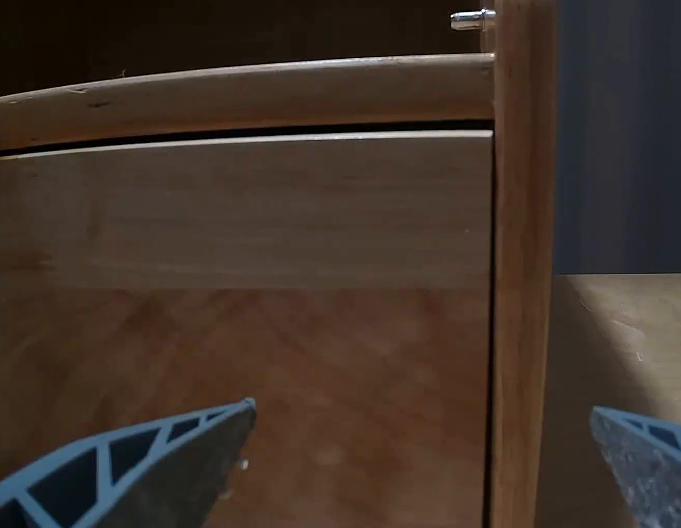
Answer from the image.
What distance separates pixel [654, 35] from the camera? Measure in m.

0.80 m.

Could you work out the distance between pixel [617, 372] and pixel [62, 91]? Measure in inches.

12 in.

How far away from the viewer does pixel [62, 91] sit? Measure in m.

0.13 m.

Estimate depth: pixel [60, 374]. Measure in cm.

16 cm.

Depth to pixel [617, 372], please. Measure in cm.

29 cm.

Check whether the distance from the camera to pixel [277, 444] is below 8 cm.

Nope.

